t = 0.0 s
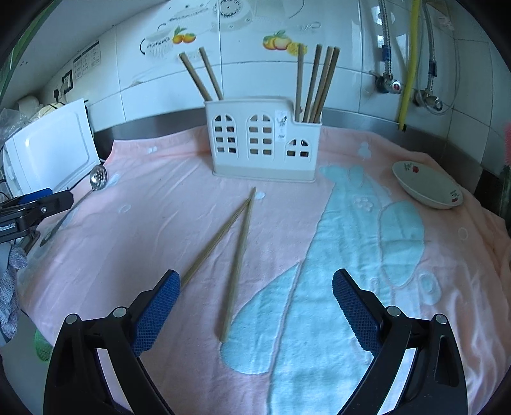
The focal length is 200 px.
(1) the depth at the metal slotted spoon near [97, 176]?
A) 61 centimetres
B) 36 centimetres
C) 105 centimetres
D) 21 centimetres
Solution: B)
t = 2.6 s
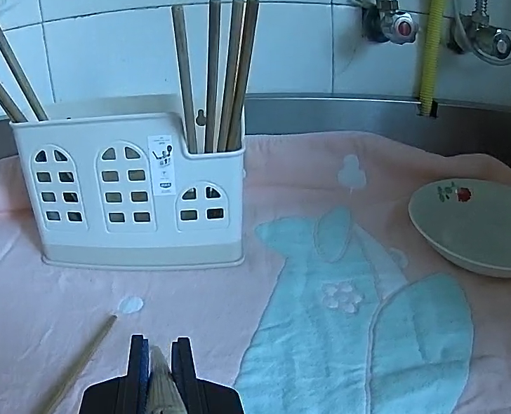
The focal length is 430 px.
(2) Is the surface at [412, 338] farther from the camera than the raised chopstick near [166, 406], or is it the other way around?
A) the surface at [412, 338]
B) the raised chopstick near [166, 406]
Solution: A)
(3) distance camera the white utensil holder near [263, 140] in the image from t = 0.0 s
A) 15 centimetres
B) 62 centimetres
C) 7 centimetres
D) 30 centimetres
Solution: D)
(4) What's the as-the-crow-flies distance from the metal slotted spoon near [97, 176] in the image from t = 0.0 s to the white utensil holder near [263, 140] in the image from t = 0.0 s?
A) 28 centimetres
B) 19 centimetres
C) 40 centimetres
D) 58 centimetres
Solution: C)
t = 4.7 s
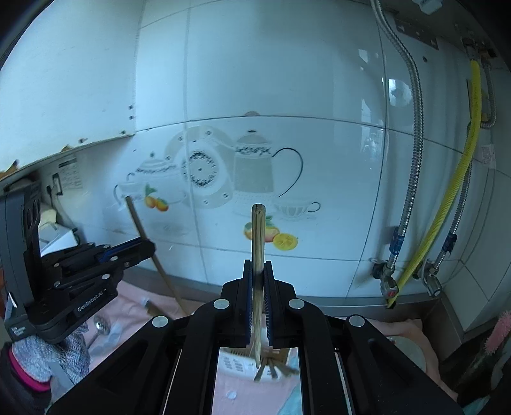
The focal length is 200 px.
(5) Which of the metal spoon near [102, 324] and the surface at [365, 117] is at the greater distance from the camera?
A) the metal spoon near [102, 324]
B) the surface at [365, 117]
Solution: A)
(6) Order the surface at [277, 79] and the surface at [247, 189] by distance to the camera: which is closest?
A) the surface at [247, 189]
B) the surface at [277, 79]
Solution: B)
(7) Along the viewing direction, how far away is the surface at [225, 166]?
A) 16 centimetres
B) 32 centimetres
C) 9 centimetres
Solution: B)
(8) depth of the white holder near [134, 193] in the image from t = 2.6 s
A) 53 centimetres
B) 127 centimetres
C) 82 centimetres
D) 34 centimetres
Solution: D)
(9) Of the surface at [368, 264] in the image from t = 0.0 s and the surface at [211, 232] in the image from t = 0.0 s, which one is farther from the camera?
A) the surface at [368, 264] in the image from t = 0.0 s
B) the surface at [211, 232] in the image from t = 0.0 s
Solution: B)
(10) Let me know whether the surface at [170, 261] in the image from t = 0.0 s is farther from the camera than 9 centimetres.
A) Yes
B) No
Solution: A)
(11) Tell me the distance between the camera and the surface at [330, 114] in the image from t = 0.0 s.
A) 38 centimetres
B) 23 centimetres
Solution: A)
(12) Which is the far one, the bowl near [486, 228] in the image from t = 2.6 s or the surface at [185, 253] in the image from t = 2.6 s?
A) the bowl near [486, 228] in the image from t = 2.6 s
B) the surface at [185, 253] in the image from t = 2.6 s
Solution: A)
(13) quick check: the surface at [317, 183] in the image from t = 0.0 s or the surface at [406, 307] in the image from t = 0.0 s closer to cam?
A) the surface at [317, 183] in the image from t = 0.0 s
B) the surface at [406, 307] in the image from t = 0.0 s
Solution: B)
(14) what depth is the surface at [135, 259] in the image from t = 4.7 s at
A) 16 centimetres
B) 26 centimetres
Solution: A)
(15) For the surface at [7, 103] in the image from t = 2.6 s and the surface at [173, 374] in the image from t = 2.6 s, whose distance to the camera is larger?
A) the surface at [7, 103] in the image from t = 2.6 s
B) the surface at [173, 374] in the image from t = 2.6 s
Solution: A)
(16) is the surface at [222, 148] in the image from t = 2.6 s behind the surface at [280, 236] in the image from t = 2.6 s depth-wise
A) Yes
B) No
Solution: B)
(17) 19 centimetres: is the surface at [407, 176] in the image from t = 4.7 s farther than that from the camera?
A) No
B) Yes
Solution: B)
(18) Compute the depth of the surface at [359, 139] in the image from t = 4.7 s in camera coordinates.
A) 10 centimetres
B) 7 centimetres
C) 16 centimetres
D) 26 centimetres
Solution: D)
